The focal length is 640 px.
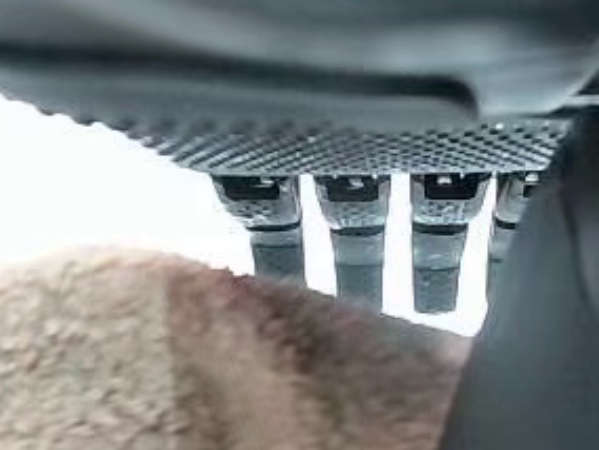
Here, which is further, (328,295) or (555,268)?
(328,295)

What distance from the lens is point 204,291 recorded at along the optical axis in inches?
3.52

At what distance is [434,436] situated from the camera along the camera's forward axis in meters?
0.084

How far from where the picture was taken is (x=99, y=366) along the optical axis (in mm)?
88

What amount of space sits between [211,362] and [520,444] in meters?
0.042

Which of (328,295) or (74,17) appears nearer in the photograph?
(74,17)

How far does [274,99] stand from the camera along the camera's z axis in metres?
0.068

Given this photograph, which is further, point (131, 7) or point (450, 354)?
point (450, 354)

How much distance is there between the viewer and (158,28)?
61 mm

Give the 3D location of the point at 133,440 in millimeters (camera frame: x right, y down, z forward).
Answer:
(-22, 29, 87)

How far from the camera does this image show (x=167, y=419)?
3.41 inches

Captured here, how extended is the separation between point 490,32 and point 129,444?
0.222 ft

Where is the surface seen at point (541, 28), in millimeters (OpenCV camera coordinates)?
(21, -17, 57)

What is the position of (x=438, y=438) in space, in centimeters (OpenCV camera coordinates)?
(1.9, 2.9, 8.3)

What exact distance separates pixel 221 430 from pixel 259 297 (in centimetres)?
1.9

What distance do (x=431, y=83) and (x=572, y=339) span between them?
0.099ft

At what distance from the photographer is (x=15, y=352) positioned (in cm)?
9.1

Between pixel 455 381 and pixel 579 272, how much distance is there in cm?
2.9

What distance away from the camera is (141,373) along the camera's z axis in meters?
0.088

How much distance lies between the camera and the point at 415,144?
0.078 metres
